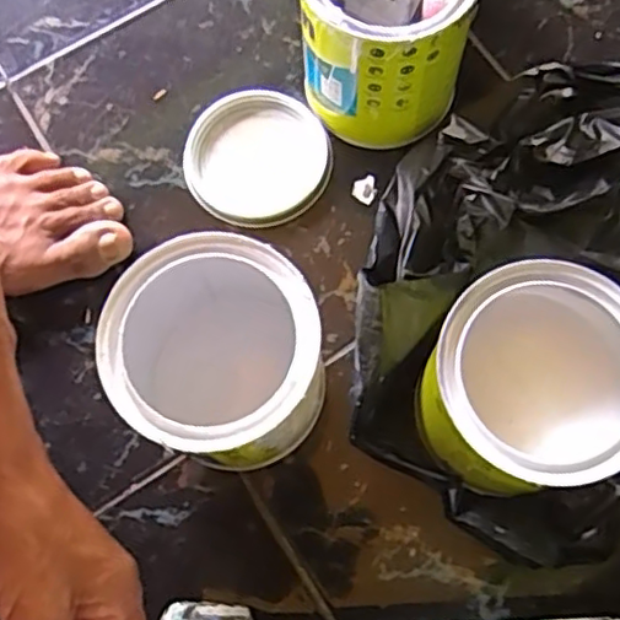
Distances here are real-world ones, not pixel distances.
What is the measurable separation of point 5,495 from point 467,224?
0.978ft

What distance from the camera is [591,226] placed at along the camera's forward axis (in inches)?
18.38

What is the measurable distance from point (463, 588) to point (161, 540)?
0.178m

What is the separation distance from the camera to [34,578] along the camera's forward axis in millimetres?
317

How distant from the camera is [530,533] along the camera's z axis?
0.421 metres

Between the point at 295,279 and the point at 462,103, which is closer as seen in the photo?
the point at 295,279

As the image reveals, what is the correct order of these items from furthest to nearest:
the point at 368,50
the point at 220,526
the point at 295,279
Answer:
the point at 220,526
the point at 368,50
the point at 295,279

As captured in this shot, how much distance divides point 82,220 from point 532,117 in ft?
1.007

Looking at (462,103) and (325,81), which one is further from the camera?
(462,103)

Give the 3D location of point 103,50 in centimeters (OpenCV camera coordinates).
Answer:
(-15.2, -19.2, 55.8)

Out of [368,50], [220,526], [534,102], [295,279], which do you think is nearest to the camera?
[295,279]

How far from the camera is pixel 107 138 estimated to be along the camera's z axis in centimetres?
53.2

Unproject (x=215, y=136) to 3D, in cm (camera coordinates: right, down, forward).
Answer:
(-6.6, -12.2, 53.2)

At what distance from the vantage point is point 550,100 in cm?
50.7

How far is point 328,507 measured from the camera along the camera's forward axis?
45.8cm

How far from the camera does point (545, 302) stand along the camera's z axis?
16.16 inches

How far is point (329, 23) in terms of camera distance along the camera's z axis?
413 mm

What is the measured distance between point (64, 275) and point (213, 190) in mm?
114

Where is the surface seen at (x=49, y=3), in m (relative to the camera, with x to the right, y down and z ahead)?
(-0.197, -0.233, 0.571)

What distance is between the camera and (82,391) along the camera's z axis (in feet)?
1.591

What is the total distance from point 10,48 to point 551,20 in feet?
1.307

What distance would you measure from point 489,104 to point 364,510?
0.924 feet

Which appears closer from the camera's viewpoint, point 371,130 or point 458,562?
point 458,562
